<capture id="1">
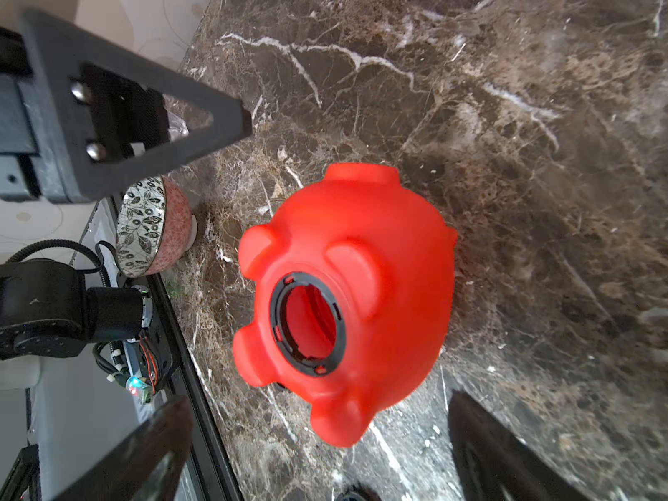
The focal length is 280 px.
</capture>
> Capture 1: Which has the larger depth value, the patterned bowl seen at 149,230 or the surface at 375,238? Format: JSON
{"estimate": "patterned bowl seen at 149,230"}
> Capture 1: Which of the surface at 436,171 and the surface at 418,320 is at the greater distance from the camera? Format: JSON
{"estimate": "surface at 436,171"}
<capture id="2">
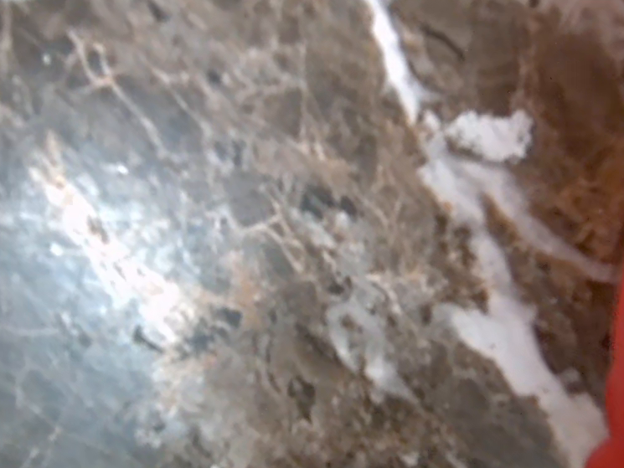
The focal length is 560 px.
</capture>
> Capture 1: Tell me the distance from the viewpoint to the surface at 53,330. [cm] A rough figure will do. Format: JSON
{"estimate_cm": 26}
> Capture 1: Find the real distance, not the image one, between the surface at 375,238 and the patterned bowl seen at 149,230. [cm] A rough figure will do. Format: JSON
{"estimate_cm": 35}
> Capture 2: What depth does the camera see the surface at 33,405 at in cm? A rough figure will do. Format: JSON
{"estimate_cm": 9}
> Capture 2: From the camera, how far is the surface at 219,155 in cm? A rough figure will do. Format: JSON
{"estimate_cm": 8}
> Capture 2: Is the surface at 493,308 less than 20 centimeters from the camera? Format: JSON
{"estimate": true}
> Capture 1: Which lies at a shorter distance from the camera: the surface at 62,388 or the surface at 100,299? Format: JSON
{"estimate": "surface at 100,299"}
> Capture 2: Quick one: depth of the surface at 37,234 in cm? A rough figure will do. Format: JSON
{"estimate_cm": 9}
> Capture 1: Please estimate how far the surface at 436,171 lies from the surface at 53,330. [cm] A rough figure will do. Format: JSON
{"estimate_cm": 37}
